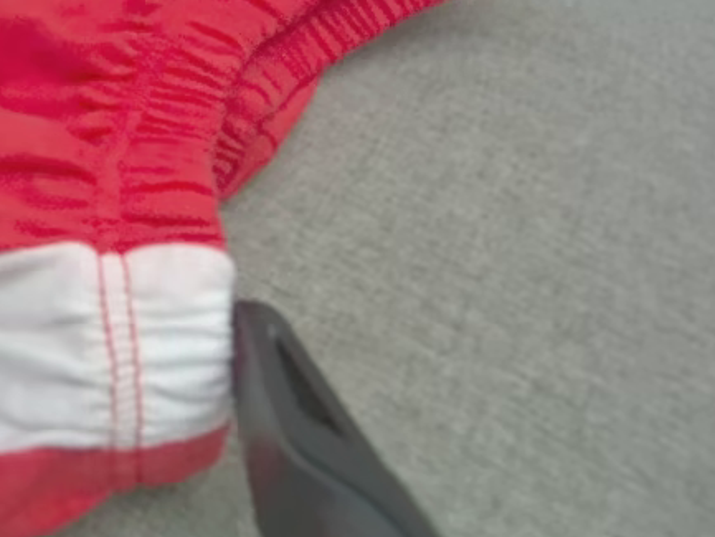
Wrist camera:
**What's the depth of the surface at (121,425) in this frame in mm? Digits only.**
98

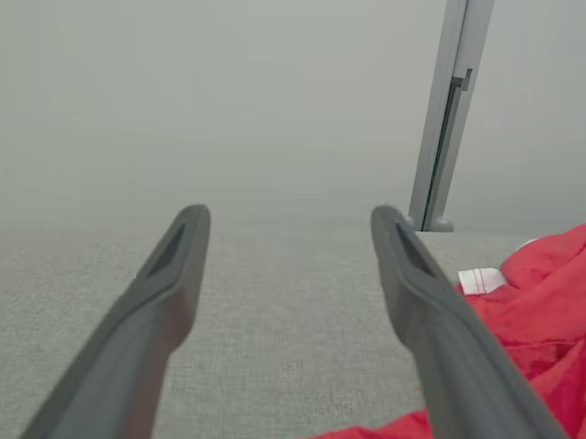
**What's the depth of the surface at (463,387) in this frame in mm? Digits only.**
65

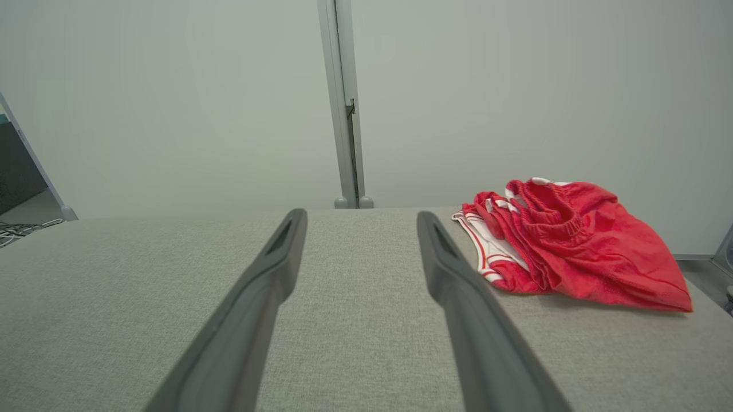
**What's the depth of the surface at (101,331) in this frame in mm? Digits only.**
269

